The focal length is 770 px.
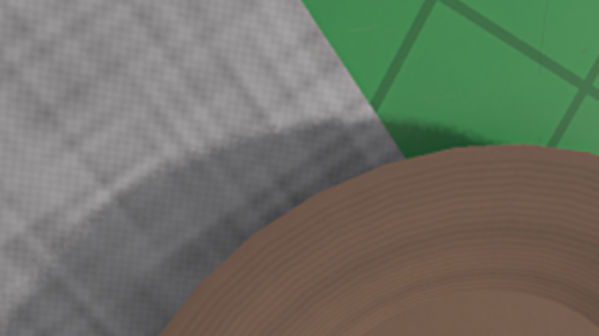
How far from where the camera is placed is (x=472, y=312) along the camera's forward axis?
21.6 centimetres

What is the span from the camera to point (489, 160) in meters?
0.19

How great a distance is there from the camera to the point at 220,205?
0.678 feet

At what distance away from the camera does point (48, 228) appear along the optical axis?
203 mm

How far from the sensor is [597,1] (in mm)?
207

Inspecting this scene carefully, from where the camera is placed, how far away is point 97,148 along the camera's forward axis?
0.658 feet
